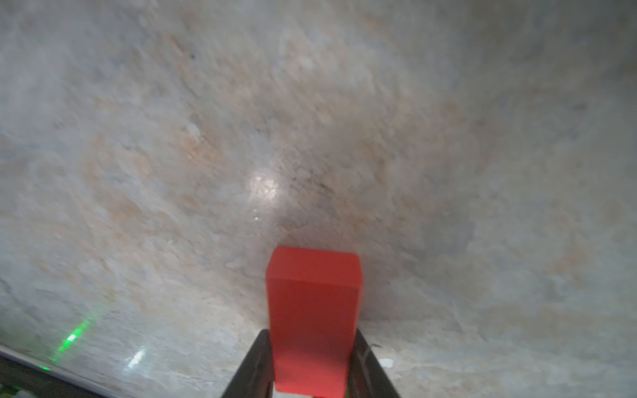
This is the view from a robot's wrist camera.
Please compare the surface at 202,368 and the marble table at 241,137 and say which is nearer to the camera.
the marble table at 241,137
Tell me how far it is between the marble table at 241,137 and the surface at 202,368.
12.7 centimetres
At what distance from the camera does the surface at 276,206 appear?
7.6 centimetres
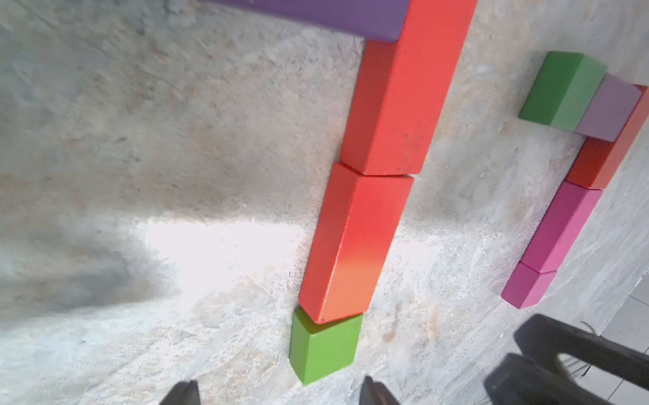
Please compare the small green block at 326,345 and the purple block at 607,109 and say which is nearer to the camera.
the small green block
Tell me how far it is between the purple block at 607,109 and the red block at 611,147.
3.9 centimetres
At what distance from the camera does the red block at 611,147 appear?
22.4 centimetres
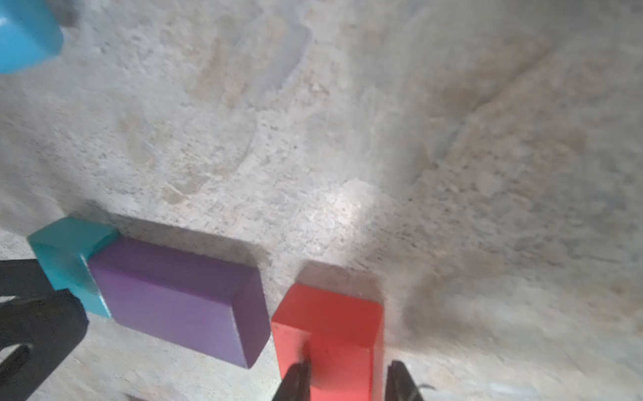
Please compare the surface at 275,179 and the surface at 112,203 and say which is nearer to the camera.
the surface at 275,179
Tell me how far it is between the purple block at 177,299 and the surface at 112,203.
4.5 centimetres
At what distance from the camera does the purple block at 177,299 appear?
10.9 centimetres
